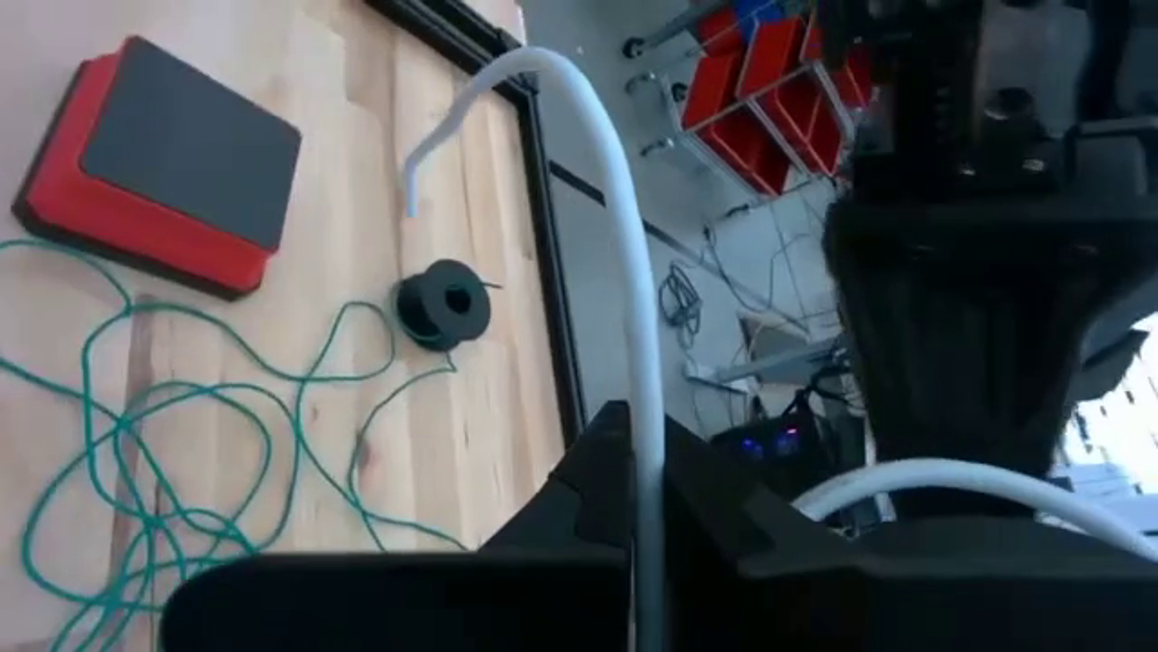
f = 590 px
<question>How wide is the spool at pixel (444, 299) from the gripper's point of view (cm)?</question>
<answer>Around 7.1 centimetres, I'd say.</answer>
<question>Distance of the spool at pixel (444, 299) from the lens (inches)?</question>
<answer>That's 17.7 inches.</answer>
